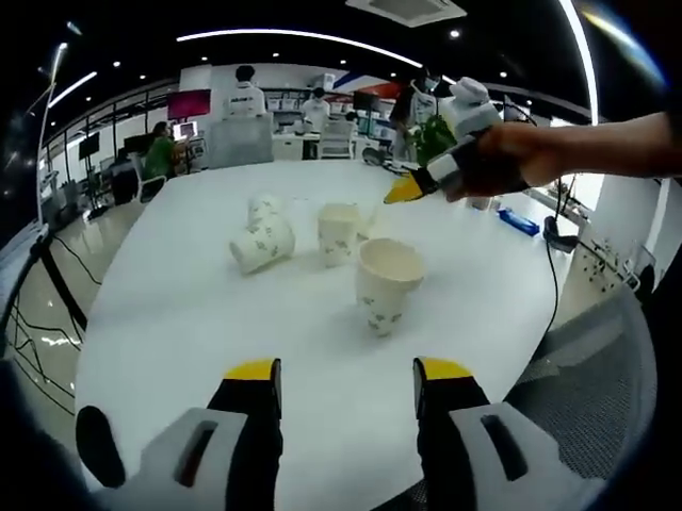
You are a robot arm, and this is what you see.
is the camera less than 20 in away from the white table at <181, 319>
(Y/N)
Y.
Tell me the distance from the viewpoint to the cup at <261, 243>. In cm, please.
30.7 cm.
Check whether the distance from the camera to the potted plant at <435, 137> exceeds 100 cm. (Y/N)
N.
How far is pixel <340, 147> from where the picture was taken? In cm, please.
265.5 cm.
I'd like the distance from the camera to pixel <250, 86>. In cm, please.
148.1 cm.
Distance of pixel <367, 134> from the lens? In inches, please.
127.0 in.
